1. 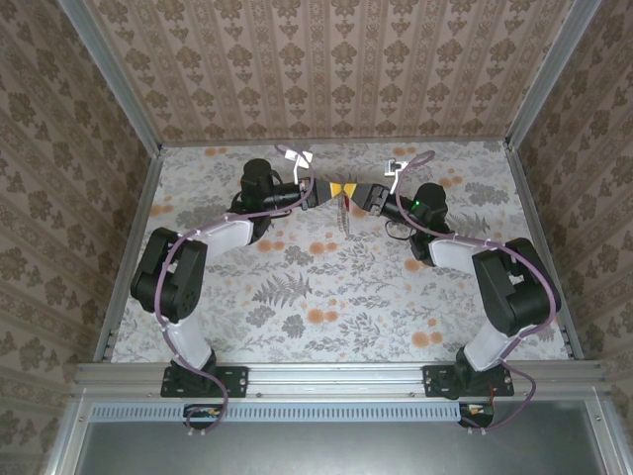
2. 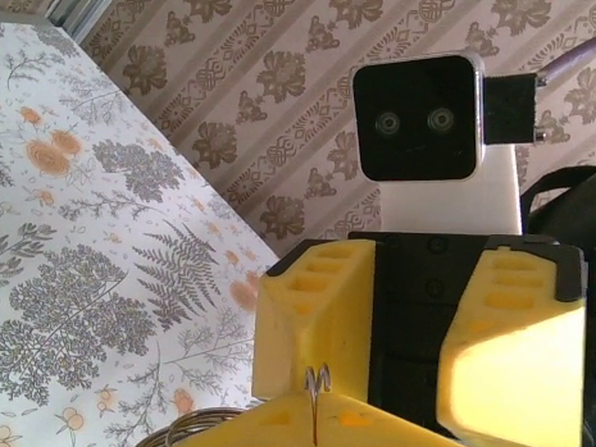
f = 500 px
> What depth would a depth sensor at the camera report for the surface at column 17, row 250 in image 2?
about 14.4 inches
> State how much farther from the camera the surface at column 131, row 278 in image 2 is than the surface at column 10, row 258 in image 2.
about 3.1 inches
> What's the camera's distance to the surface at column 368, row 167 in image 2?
about 7.3 inches
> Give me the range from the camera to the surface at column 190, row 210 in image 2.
about 23.0 inches
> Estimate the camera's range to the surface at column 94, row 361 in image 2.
about 13.9 inches
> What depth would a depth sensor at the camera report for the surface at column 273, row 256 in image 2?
about 26.3 inches
